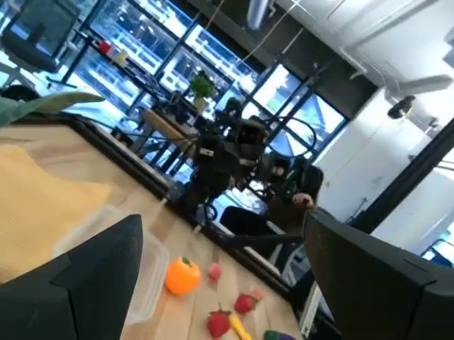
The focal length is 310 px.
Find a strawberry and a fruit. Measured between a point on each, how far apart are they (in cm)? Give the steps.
Strawberry: at (245, 302), depth ≈ 55.5 cm
Fruit: at (183, 278), depth ≈ 45.7 cm
Difference in the image plane ≈ 13.5 cm
Depth difference = 55.5 - 45.7 = 9.8 cm
Distance = sqrt(difference in the image plane^2 + depth difference^2) = sqrt(13.5^2 + 9.8^2) = 16.7 cm
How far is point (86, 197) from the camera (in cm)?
44.1
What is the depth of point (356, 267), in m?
0.08
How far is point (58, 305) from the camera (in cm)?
5.4
